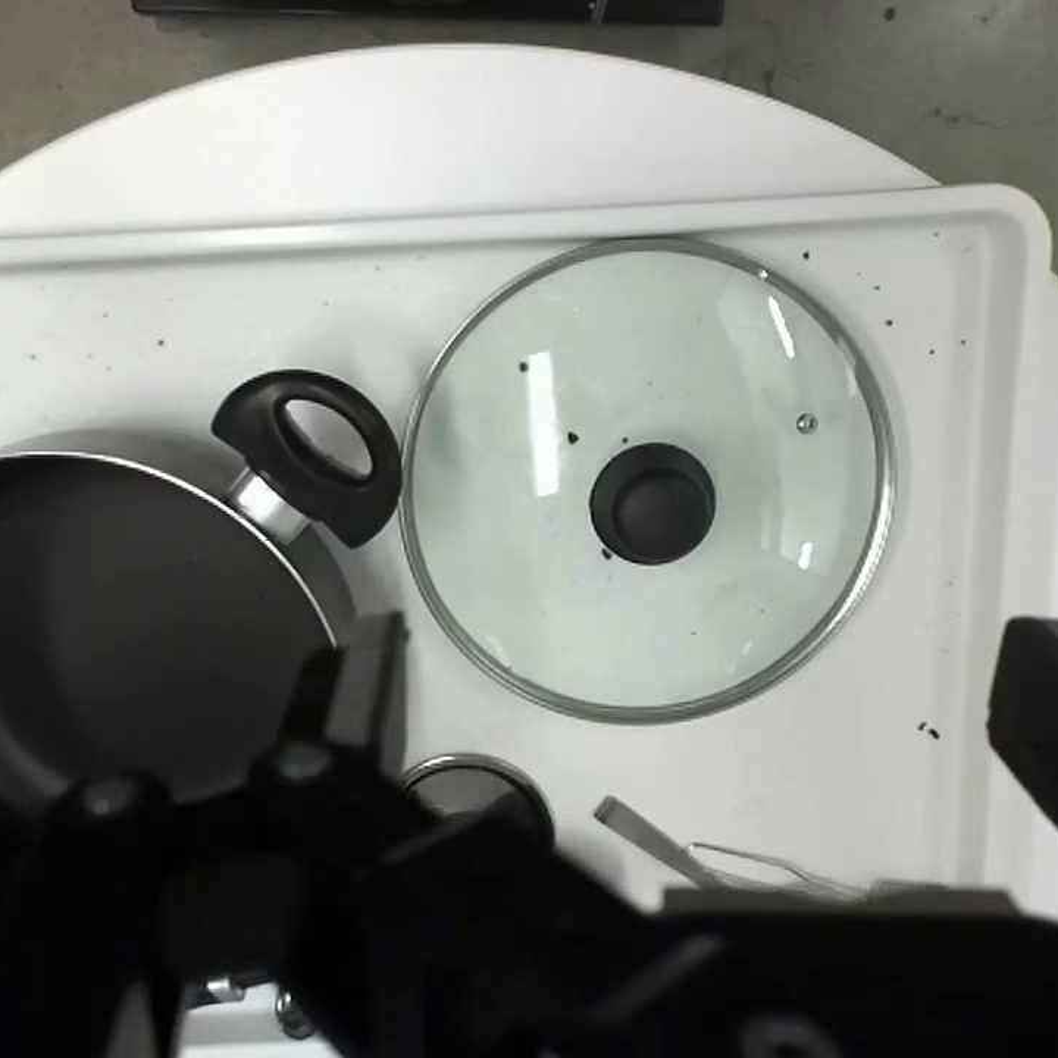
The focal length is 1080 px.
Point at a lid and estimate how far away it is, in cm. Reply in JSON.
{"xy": [638, 603], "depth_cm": 56.7}
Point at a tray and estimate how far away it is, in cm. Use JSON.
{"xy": [343, 231], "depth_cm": 51.0}
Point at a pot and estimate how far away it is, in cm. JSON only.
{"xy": [94, 634], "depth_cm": 57.8}
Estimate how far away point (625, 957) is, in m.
0.082
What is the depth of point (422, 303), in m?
0.539
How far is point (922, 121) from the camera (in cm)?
118.2
